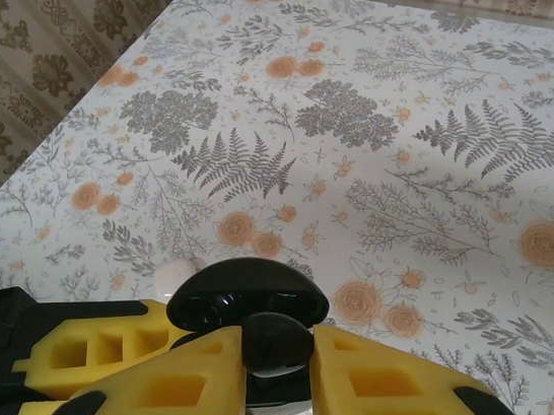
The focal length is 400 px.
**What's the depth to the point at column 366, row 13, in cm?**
53.9 cm

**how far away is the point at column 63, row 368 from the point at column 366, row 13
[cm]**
56.0 cm

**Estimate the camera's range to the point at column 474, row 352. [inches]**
12.7 in

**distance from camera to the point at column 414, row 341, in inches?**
13.3 in

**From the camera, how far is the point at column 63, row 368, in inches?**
4.7 in

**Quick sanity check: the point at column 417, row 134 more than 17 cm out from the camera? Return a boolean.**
True

